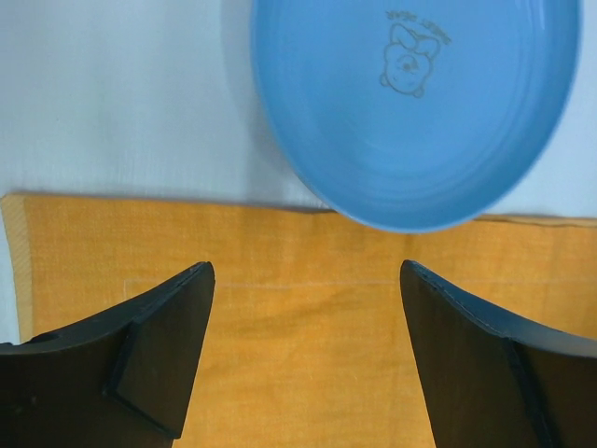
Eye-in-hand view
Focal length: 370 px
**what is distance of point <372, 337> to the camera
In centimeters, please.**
25.6 cm

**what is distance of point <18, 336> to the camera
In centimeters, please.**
19.8 cm

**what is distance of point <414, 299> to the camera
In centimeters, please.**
12.9 cm

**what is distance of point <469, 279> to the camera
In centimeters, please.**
26.7 cm

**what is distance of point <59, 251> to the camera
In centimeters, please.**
19.2 cm

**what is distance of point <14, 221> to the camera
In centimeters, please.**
18.4 cm

